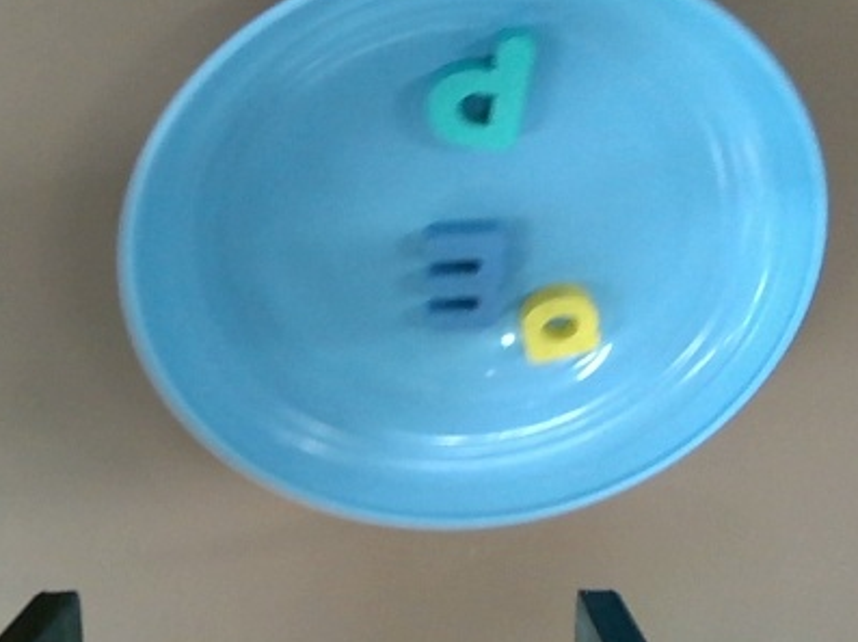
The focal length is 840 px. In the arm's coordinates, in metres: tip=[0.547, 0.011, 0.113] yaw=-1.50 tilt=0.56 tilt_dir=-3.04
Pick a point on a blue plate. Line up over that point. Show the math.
Blue plate: pixel (660, 184)
Spot straight below the gripper: (340, 273)
Offset right in the picture ≈ 0.093 m
Offset up in the picture ≈ 0.027 m
Picture right, in the arm's axes = (cos(yaw), sin(yaw)) = (cos(-1.50), sin(-1.50)) = (0.071, -0.997)
Picture up, in the arm's axes = (-sin(yaw), cos(yaw)) = (0.997, 0.071)
Move = offset right × picture right + offset up × picture up = 0.093 × (0.071, -0.997) + 0.027 × (0.997, 0.071) = (0.034, -0.091) m
New position = tip + move = (0.547, 0.011) + (0.034, -0.091) = (0.581, -0.080) m
Distance to move = √(0.034² + (-0.091)²) = 0.097 m
Lined up already (within 0.02 m)? 0.097 ≥ 0.02, so no
